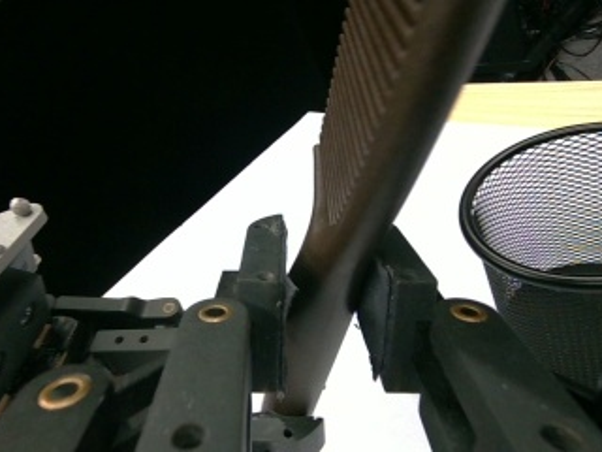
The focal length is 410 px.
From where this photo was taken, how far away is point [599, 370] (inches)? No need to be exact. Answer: 7 in.
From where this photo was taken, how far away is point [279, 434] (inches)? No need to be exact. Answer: 5 in.
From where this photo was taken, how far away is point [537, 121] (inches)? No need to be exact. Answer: 14 in.
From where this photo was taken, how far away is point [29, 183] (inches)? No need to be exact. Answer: 33 in.
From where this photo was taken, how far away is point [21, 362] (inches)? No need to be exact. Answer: 6 in.
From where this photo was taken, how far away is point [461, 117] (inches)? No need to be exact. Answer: 17 in.
